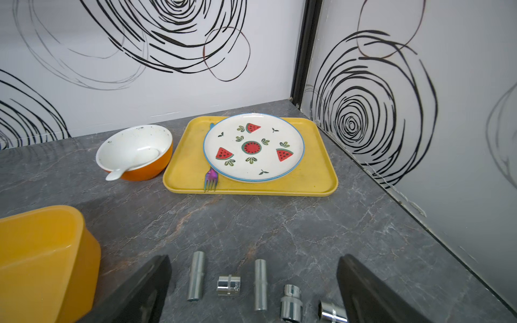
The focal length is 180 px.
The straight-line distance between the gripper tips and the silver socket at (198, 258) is 0.160 metres.
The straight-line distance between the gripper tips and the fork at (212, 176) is 0.249 metres.
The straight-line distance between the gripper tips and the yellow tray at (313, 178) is 0.261 metres.
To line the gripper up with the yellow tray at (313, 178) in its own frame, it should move 0.108 metres right and 0.087 metres down.
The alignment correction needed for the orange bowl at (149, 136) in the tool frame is 0.205 metres left and 0.030 metres down.
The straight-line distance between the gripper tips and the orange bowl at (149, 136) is 0.343 metres.
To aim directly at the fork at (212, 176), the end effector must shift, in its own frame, down.
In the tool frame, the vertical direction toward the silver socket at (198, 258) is down.
